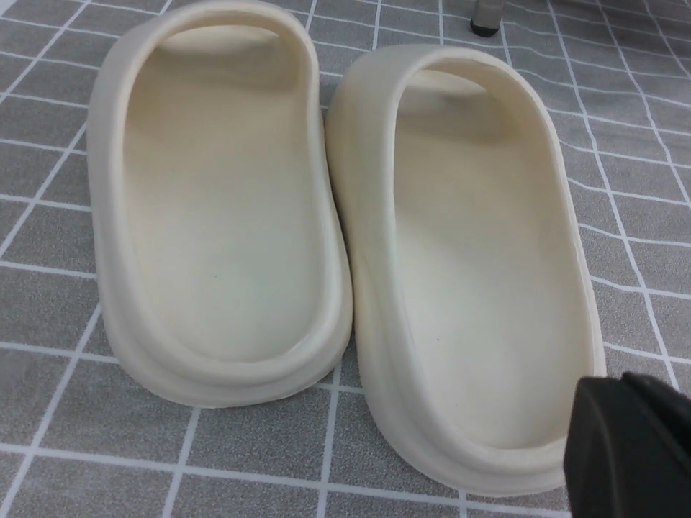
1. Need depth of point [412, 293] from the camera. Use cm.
25.5
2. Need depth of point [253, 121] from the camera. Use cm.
30.6
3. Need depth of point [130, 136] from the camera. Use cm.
27.6
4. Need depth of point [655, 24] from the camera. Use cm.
53.3
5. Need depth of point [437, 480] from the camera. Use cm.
20.9
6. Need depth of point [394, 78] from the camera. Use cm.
25.9
